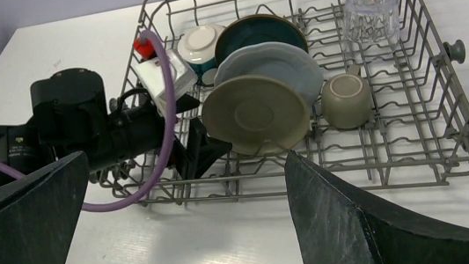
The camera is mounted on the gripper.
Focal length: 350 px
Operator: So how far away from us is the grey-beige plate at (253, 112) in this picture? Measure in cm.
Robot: It's about 46.7 cm away.
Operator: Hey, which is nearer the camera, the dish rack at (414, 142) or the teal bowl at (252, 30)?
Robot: I'd say the dish rack.
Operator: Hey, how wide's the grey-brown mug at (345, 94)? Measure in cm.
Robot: 6.5 cm, roughly.
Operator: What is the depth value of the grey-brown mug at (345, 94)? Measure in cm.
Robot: Around 44.1 cm.
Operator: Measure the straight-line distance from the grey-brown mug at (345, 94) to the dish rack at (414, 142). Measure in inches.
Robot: About 4.2 in.
